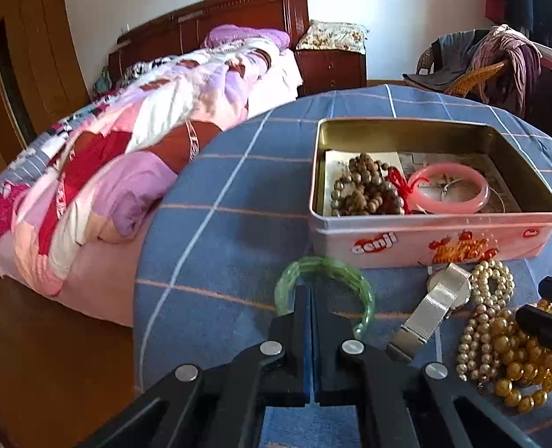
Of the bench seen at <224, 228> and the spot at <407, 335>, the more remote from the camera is the bench seen at <224, 228>.
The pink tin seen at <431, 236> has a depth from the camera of 15.0 centimeters.
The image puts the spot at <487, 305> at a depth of 12.6 centimeters.
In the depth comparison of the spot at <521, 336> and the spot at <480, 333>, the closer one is the spot at <521, 336>.
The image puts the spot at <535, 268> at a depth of 13.8 centimeters.
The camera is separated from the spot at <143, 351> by 15.0 centimeters.
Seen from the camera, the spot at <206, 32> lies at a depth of 184.2 centimeters.
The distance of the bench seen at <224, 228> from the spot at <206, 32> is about 237.1 centimeters.
